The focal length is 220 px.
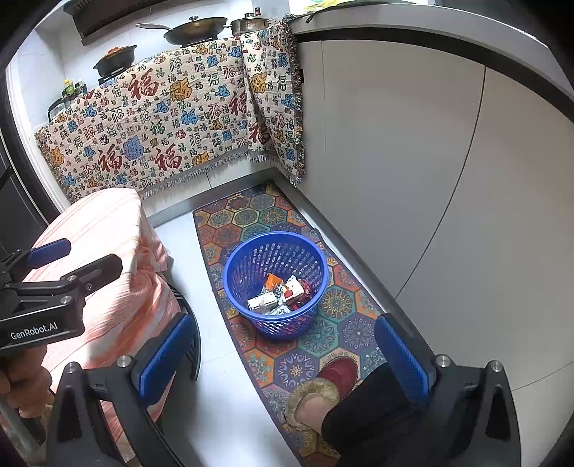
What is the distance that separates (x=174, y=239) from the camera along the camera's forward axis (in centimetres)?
99.7

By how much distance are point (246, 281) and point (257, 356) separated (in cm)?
23.8

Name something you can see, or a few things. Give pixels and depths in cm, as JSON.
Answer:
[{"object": "red slipper", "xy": [335, 375], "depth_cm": 50.8}, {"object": "wrappers", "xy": [279, 296], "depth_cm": 66.7}, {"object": "colourful rug", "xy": [250, 211], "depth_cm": 106.6}]

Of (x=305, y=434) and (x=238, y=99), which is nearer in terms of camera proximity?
(x=305, y=434)

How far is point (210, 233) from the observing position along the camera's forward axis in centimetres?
99.8

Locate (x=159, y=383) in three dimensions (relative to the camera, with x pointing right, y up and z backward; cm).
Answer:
(-5.0, -5.5, -6.7)

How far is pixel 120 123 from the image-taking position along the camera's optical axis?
0.592 meters

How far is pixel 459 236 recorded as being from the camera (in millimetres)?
315

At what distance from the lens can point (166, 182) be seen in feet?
2.931

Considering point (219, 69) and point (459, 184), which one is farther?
point (219, 69)

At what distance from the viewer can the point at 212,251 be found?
924mm

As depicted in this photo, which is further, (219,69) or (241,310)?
(219,69)

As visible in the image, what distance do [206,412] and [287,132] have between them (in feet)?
3.203

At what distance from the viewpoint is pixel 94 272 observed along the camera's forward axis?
0.101m

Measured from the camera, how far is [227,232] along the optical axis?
0.987 metres

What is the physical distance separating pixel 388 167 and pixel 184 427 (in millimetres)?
930

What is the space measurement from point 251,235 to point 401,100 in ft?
2.563

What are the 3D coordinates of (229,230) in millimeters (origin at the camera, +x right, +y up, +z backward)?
(-238, 79, -993)
